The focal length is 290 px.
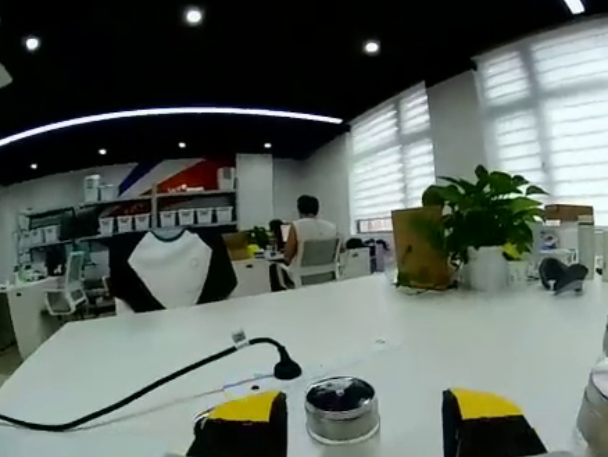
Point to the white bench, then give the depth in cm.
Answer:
[469,338], 39.2 cm

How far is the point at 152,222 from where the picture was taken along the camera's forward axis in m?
4.309

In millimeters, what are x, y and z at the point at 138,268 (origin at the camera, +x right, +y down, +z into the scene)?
(-562, 111, 857)

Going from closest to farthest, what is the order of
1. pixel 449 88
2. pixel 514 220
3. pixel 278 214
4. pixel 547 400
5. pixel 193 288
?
pixel 547 400 < pixel 514 220 < pixel 193 288 < pixel 449 88 < pixel 278 214

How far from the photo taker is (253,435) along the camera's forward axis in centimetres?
7.3

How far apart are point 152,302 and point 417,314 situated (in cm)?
79.0

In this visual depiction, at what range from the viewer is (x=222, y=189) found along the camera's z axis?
4.833 metres

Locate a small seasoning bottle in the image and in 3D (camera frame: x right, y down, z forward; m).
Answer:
[343,438], at (0.016, 0.116, 0.131)

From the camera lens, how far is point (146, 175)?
456.7 cm

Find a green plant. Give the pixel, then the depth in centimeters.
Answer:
(483, 220), 67.2 centimeters

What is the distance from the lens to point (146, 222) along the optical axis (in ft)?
14.061

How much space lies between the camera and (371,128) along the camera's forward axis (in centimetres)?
382.7

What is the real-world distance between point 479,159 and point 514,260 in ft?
6.688

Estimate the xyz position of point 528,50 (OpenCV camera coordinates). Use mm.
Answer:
(1801, -1689, 1647)

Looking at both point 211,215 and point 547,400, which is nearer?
point 547,400

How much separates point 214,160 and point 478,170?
4.868 metres

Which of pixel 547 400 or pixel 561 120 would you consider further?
pixel 561 120

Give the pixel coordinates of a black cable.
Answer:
(136, 393)

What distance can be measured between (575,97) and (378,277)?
215.0cm

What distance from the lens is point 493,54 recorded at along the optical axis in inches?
78.37

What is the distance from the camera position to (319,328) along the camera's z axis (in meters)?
0.545
